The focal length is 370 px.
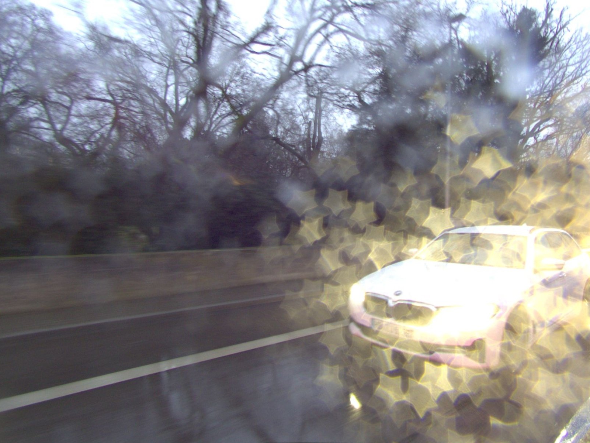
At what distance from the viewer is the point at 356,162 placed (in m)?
13.2

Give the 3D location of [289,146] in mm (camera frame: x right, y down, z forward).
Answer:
(-353, -4918, 24829)

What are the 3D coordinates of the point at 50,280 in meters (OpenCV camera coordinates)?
(-3.65, 0.84, 5.61)

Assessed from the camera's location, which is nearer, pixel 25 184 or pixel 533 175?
pixel 25 184

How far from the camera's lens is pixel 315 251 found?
29.2 ft

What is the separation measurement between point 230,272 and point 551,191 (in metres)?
23.1

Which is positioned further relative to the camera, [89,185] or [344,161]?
[344,161]

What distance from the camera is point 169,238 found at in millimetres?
9133

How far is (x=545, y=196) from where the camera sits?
21.7m

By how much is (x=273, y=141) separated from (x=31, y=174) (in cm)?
1686

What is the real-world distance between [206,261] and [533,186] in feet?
76.5

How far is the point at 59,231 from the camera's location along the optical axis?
6969mm

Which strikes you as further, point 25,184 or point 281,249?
point 281,249

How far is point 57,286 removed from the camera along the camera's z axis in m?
5.65

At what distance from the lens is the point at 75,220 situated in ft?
23.4

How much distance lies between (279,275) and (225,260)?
4.56 feet

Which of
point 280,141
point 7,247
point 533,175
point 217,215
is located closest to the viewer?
point 7,247

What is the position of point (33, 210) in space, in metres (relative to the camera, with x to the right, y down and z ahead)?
(-4.65, -0.18, 6.68)

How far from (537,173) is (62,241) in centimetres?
2536

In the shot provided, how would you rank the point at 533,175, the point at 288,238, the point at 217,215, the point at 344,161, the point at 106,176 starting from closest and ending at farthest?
the point at 106,176 < the point at 217,215 < the point at 288,238 < the point at 344,161 < the point at 533,175

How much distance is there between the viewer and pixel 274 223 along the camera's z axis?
959 centimetres

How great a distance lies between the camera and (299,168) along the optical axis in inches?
877

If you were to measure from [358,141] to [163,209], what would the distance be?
663 centimetres
